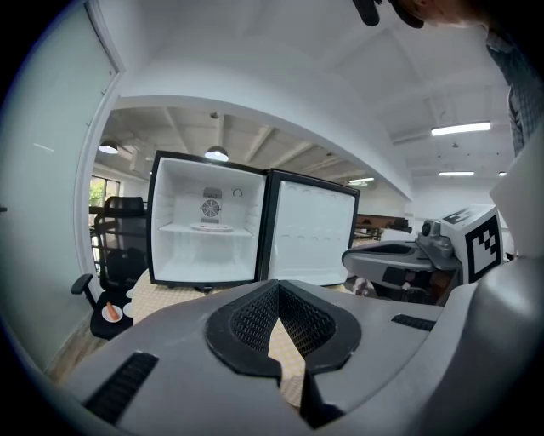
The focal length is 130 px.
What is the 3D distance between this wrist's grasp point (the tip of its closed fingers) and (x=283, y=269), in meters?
0.382

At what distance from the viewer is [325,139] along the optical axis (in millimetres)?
1524

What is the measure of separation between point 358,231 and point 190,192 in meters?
3.584

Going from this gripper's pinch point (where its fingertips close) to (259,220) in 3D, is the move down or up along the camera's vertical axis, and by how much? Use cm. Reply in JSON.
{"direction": "up", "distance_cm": 4.0}

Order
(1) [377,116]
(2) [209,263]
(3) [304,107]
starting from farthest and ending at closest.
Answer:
(1) [377,116] → (3) [304,107] → (2) [209,263]

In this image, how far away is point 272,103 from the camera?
118.4cm

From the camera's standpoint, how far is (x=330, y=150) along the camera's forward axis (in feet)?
5.846

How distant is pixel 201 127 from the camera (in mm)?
2716

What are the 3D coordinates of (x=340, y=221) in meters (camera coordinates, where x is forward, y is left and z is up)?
(0.503, -0.276, -0.018)

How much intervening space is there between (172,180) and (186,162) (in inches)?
6.01

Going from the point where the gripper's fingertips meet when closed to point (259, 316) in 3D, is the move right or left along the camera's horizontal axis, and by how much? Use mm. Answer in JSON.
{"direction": "left", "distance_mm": 19}

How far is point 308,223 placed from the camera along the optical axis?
478mm

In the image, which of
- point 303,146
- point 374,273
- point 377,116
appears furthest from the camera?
point 303,146

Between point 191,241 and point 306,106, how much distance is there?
195.0 cm

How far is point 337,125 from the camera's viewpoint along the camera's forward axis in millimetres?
1593

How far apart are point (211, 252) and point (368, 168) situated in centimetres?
286.6

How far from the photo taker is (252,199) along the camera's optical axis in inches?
21.94

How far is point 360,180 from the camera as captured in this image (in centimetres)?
442.6

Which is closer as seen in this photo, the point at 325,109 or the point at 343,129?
the point at 325,109

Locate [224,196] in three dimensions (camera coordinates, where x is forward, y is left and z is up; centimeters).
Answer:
(60.3, 24.4, 10.4)

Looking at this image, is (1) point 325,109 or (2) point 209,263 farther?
(1) point 325,109

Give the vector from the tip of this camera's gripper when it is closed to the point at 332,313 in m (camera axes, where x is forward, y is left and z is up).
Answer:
(-0.054, -0.023, 0.002)

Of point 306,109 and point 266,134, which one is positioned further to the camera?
point 266,134

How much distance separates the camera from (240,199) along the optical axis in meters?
0.637

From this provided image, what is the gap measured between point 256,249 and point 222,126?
360.1 centimetres

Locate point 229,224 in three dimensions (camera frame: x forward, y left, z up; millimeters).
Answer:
(626, 225, -35)

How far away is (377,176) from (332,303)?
3399mm
